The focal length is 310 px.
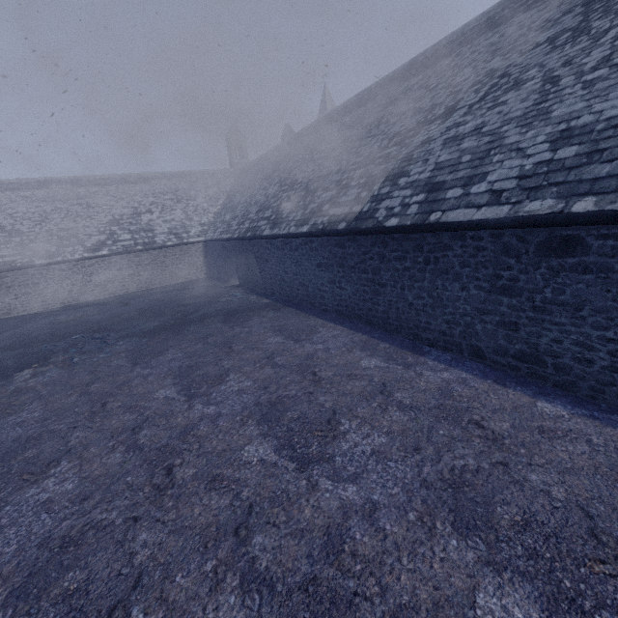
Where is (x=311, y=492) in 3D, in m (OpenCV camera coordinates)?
(0.03, 2.34, 3.93)

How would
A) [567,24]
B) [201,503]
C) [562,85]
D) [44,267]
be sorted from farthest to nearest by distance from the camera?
[44,267] → [567,24] → [562,85] → [201,503]

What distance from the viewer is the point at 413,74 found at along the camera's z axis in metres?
12.4

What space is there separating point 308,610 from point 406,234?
6.70m

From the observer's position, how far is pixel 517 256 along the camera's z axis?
5.27 m

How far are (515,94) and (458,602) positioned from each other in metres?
8.85

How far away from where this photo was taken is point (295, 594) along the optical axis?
288 centimetres

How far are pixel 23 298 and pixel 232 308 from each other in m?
15.7

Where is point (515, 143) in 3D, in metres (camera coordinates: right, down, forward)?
(3.94, -3.16, 5.90)

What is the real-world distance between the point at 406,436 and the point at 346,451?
3.08 ft

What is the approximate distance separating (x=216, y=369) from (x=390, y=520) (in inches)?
218

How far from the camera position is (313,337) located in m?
9.06

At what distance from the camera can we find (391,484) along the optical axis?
12.8 ft

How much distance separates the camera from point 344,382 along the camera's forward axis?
6.39 m

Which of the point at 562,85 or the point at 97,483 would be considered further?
the point at 562,85

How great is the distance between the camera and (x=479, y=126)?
6980 millimetres

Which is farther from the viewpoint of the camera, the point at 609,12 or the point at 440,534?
the point at 609,12

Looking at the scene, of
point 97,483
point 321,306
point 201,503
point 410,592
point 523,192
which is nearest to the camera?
point 410,592

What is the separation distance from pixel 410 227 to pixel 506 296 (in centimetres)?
239

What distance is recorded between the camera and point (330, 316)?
424 inches

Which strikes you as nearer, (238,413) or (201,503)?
(201,503)

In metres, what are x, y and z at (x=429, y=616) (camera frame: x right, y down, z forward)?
(1.01, 2.59, 2.60)

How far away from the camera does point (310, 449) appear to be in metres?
4.67
